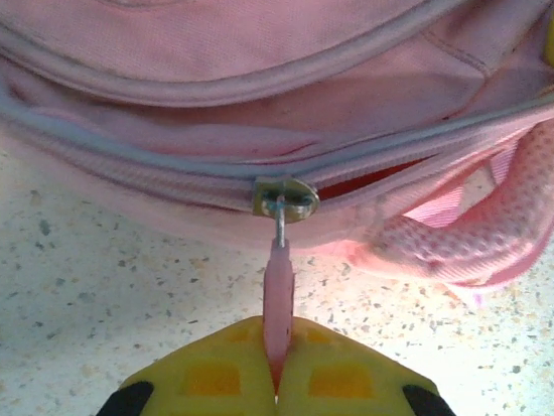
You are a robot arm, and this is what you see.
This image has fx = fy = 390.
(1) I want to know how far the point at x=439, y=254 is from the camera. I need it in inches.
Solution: approx. 4 in
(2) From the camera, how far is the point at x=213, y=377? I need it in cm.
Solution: approx. 7 cm
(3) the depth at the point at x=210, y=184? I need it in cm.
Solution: approx. 10 cm
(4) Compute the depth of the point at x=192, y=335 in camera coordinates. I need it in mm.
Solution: approx. 144 mm
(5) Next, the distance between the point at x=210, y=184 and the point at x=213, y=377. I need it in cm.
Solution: approx. 5 cm
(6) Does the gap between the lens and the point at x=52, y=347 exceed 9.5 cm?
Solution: yep
